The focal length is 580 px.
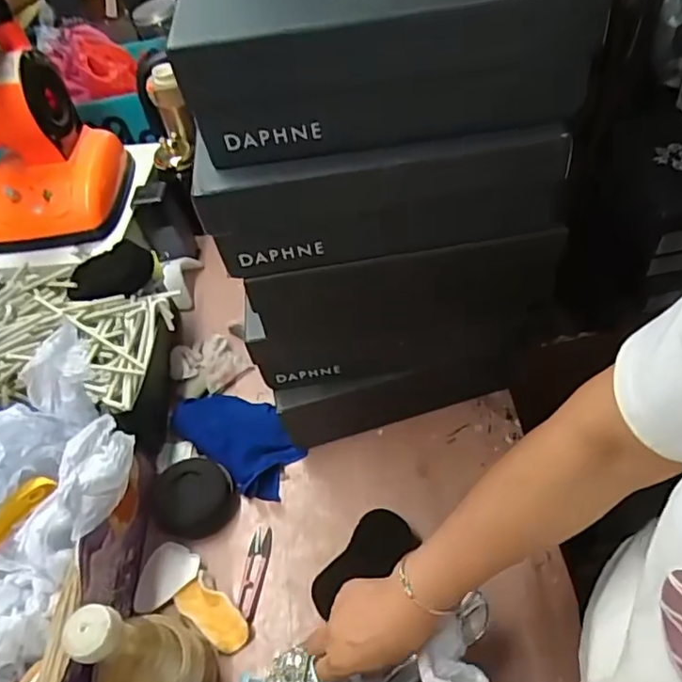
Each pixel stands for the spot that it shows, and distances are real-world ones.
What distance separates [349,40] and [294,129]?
7.5 centimetres

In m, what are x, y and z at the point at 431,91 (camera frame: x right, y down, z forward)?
(0.070, -0.185, 0.440)

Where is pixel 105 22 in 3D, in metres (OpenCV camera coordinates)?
(-0.430, -0.590, 1.166)

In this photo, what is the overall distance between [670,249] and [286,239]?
2.729ft

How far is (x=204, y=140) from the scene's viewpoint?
17.71 inches

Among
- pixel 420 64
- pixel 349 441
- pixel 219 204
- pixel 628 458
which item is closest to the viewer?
pixel 628 458

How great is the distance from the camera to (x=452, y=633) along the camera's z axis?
1.579ft

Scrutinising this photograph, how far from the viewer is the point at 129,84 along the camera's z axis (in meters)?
1.03

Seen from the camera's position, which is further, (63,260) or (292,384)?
(63,260)

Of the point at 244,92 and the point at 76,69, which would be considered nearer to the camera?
the point at 244,92

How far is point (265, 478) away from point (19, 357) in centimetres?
32.7

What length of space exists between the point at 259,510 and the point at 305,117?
1.456ft

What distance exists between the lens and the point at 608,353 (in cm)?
113.9

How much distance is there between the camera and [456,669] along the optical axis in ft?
1.52

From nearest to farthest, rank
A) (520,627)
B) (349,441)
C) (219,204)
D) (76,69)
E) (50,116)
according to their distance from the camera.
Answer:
1. (219,204)
2. (520,627)
3. (349,441)
4. (50,116)
5. (76,69)

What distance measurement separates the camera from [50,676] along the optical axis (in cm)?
47.3

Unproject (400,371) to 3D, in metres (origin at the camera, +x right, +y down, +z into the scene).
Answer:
(0.072, 0.036, 0.675)

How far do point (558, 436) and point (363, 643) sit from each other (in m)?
0.23

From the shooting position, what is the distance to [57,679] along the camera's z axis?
1.555 feet

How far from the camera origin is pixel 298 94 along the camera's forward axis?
0.43 metres

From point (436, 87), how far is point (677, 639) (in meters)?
0.39

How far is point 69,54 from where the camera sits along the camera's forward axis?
42.16 inches

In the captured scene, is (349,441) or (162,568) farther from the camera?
(349,441)
